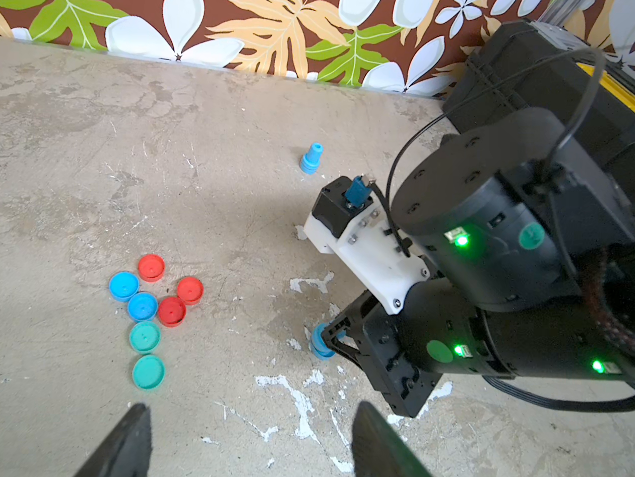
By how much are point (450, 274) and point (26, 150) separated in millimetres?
431

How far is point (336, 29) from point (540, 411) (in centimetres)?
61.0

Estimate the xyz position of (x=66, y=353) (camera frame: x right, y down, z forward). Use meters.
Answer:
(-0.208, 0.090, 0.250)

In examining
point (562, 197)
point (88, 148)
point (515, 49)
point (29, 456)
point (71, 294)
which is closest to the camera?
point (562, 197)

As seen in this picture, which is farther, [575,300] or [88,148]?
[88,148]

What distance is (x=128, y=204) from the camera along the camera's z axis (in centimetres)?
34.6

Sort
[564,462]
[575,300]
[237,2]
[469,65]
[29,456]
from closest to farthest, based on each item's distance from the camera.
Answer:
[575,300], [29,456], [564,462], [237,2], [469,65]

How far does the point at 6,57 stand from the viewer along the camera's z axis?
1.262ft

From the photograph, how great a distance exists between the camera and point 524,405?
42.6cm

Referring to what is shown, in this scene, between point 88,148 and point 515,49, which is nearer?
point 88,148

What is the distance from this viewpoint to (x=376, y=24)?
2.153ft

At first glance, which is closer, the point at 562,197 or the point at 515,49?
the point at 562,197

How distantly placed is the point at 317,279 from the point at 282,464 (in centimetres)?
17.7

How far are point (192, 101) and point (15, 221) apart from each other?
28.9cm

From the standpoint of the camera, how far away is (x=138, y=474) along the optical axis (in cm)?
7.9

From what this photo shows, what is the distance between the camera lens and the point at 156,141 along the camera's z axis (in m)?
0.41

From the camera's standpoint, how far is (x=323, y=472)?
294mm

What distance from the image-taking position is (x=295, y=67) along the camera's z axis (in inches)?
25.99

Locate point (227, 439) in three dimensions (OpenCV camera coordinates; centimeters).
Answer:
(-7.6, 15.4, 27.3)

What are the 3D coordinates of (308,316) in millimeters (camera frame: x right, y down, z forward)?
(-12, 77, 369)

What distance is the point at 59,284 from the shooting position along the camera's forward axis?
27.3 cm

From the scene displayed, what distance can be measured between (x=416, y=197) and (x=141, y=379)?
0.25 metres

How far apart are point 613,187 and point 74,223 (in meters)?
0.39
